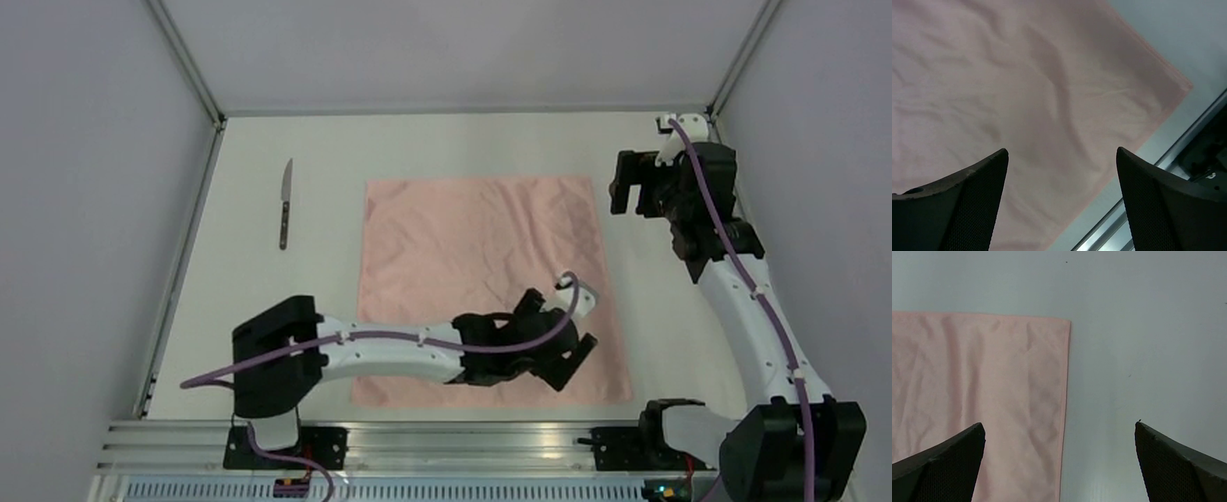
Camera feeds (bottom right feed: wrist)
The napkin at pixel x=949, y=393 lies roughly 10.9 inches from the fingertips.
